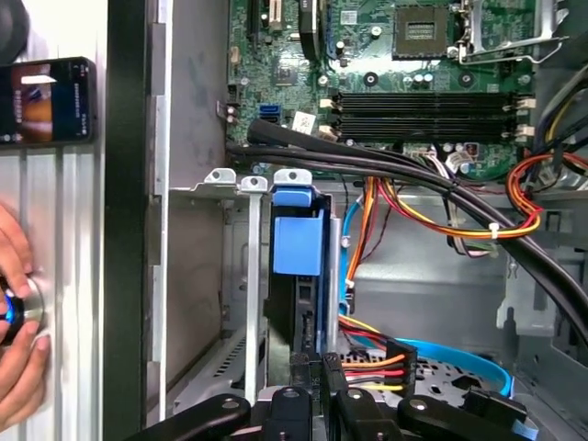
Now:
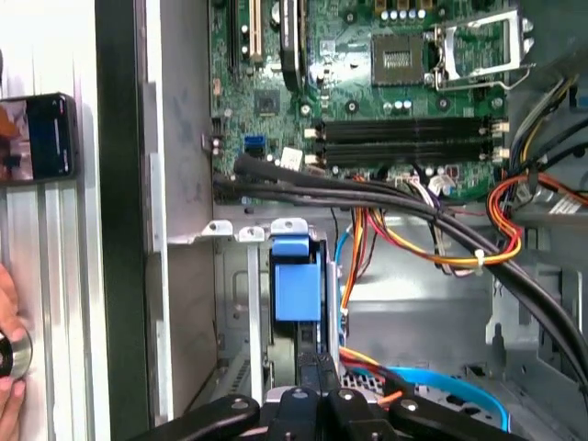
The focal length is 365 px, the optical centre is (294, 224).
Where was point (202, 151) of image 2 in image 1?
[216, 117]
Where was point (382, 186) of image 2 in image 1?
[396, 155]
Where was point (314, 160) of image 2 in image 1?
[328, 131]
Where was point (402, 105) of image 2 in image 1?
[423, 79]
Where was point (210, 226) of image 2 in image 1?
[213, 173]
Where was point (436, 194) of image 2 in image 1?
[453, 171]
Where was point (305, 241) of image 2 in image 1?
[308, 192]
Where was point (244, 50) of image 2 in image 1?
[264, 17]
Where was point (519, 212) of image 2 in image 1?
[541, 193]
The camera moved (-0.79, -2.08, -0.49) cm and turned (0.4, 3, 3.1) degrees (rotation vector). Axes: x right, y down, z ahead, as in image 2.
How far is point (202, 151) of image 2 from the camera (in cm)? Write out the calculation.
Match in image 1: (216, 117)
Lens distortion: small
With the camera's turn undone = (216, 117) rotated by (-0.4, -3, -3.1) degrees = (190, 123)
Disparity in y = 123 − 151 = -28 px
Pixels from centre = 123 − 224 = -101 px
Depth = (focal length × move down − pixels from centre × move ahead) / disparity = (365 × (-2.08) − (-101) × (-0.49)) / (-28) = (-759.2 − 49.49) / (-28) = -808.69 / (-28) = 28.9 cm
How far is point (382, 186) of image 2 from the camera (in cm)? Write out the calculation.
Match in image 1: (396, 155)
Lens distortion: small
With the camera's turn undone = (396, 155) rotated by (-0.4, -3, -3.1) degrees = (372, 154)
Disparity in y = 154 − 186 = -32 px
Pixels from centre = 154 − 224 = -70 px
Depth = (focal length × move down − pixels from centre × move ahead) / disparity = (365 × (-2.08) − (-70) × (-0.49)) / (-32) = (-759.2 − 34.3) / (-32) = -793.5 / (-32) = 24.8 cm
